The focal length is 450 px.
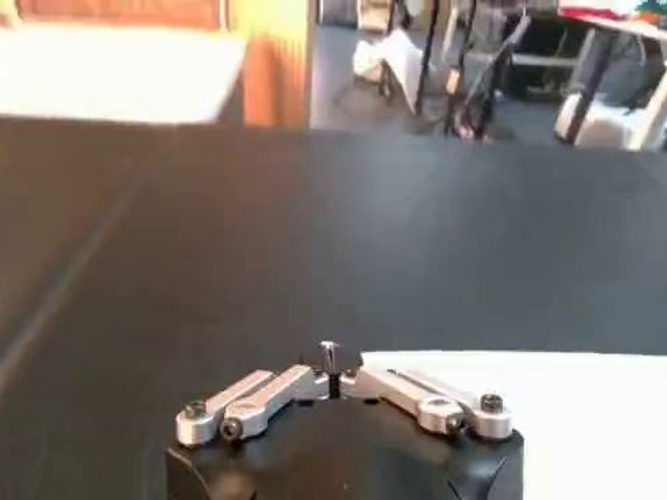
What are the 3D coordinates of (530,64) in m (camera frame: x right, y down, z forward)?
(1.651, -1.559, 3.852)

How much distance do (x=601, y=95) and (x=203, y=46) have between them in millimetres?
2847

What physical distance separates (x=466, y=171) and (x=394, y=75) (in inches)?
140.63

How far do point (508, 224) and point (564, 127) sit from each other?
2.975 m

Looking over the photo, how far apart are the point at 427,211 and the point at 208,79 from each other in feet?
1.556

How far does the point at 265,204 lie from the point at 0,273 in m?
0.200

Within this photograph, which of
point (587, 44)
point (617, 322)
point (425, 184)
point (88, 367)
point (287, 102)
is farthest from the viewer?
point (587, 44)

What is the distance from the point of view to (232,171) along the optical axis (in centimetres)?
43.0

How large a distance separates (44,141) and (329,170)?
0.303 metres

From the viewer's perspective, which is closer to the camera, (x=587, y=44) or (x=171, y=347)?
(x=171, y=347)

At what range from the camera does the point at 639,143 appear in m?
1.696

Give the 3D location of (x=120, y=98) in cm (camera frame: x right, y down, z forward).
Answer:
(-29.7, -21.1, 60.5)

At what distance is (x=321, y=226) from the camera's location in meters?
0.366

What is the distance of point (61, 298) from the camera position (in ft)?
0.901

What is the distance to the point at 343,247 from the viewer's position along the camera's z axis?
34.3 centimetres

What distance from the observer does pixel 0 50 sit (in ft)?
2.634

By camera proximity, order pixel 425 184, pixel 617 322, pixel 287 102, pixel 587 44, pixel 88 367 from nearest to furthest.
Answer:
pixel 88 367, pixel 617 322, pixel 425 184, pixel 287 102, pixel 587 44

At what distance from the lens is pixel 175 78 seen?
2.289 ft

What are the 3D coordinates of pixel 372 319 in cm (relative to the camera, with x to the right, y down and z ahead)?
(2.4, 4.4, 28.1)

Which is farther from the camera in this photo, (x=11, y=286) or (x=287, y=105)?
(x=287, y=105)

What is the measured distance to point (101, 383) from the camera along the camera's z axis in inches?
8.92

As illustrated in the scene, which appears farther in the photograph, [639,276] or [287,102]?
[287,102]

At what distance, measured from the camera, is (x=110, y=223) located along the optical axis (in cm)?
34.6
